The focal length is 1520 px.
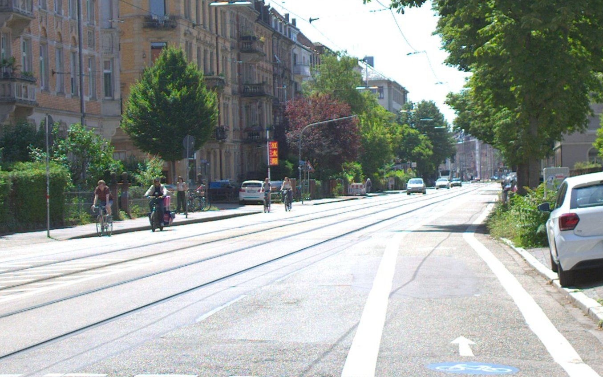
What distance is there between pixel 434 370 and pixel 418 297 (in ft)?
21.3

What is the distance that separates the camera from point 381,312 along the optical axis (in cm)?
1696

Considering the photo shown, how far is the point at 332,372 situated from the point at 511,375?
140 cm

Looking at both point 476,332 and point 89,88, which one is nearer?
point 476,332

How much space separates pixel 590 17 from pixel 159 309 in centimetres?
2124

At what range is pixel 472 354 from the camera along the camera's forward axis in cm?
1341

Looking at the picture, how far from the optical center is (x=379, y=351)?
13443 millimetres

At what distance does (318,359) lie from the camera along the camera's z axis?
42.4ft

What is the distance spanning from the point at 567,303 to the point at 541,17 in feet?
58.3

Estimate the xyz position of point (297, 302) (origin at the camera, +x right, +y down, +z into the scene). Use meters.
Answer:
(-0.04, 1.38, 18.45)

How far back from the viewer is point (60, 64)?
72.2 m

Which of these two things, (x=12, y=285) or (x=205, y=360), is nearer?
(x=205, y=360)

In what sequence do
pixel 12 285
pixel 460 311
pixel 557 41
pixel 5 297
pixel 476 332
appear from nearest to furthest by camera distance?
1. pixel 476 332
2. pixel 460 311
3. pixel 5 297
4. pixel 12 285
5. pixel 557 41

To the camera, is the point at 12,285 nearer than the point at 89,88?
Yes

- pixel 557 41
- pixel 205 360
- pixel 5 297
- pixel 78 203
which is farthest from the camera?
pixel 78 203

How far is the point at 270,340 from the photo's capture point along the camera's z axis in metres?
14.4

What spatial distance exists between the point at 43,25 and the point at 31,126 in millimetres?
13772

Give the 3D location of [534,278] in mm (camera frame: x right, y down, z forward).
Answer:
(3366, 1287, 22079)

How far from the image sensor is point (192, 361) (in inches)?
502

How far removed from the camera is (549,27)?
38440 millimetres

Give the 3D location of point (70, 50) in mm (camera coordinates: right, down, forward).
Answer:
(-11137, -6610, 73206)

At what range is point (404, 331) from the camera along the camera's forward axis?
49.0 feet

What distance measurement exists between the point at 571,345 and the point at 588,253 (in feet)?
19.7
